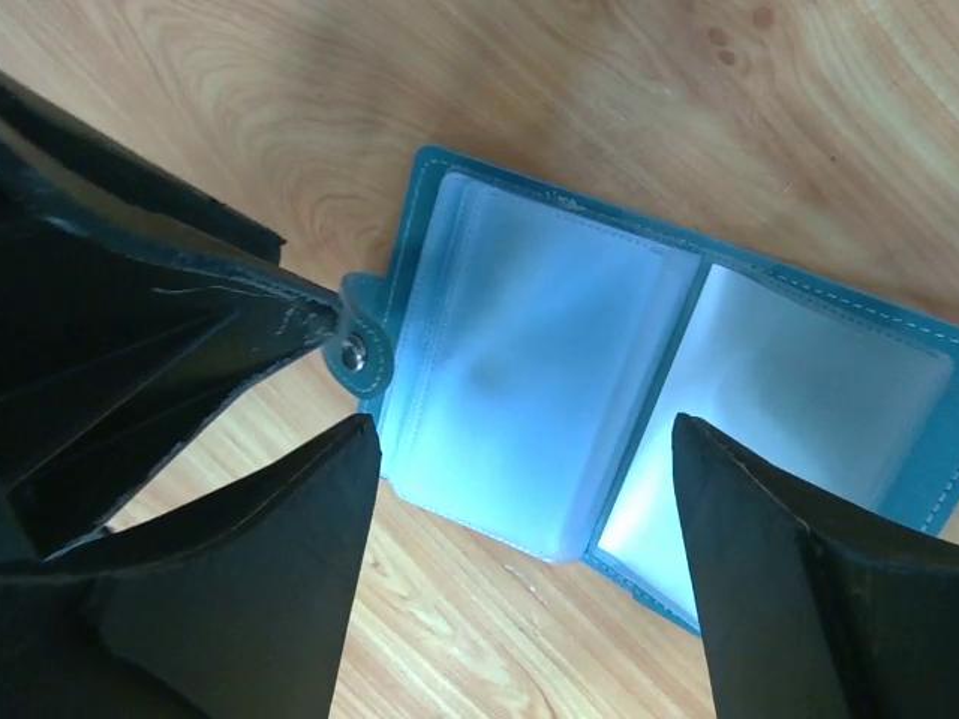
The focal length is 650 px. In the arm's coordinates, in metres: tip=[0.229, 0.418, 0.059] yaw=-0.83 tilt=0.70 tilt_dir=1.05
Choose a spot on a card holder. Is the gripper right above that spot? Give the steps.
Card holder: pixel (585, 322)
Spot straight below the gripper: (528, 401)
Gap right in the image ≈ 0.015 m
Gap up in the image ≈ 0.023 m
Image right, in the arm's axes = (cos(yaw), sin(yaw)) = (cos(-0.83), sin(-0.83)) = (0.675, -0.738)
Image up, in the arm's axes = (-sin(yaw), cos(yaw)) = (0.738, 0.675)
Move = gap right × image right + gap up × image up = 0.015 × (0.675, -0.738) + 0.023 × (0.738, 0.675) = (0.027, 0.004) m
New position = tip + move = (0.229, 0.418) + (0.027, 0.004) = (0.256, 0.422) m
Length of the move = √(0.027² + 0.004²) = 0.027 m
Lined up (within 0.02 m)? 0.027 ≥ 0.02, so no
